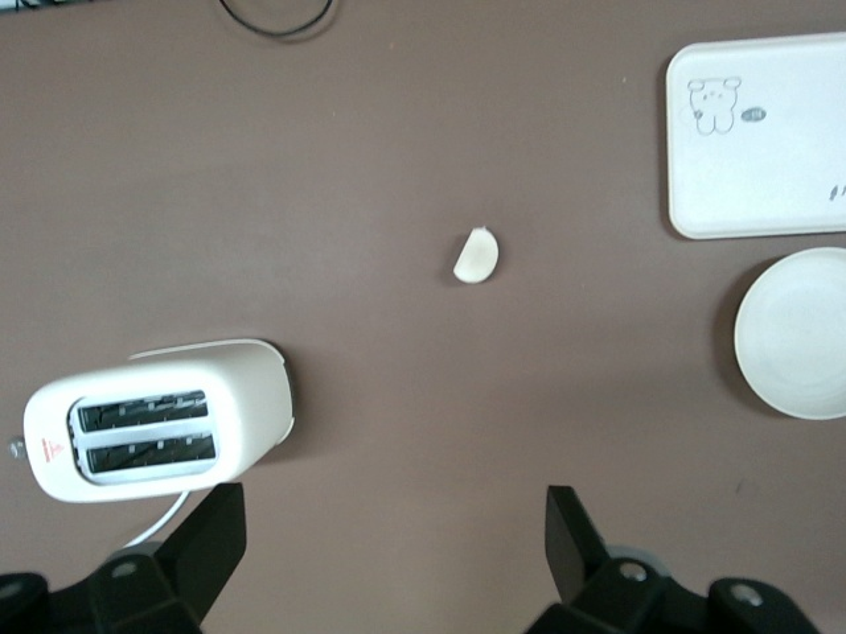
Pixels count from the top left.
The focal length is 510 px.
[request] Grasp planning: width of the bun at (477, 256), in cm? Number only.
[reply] 4.4
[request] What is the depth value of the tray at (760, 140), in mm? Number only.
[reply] 584
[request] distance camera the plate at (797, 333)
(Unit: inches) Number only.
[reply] 23.8
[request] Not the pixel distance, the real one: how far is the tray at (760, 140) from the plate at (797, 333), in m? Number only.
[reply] 0.231
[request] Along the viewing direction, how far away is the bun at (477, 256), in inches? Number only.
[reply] 23.1
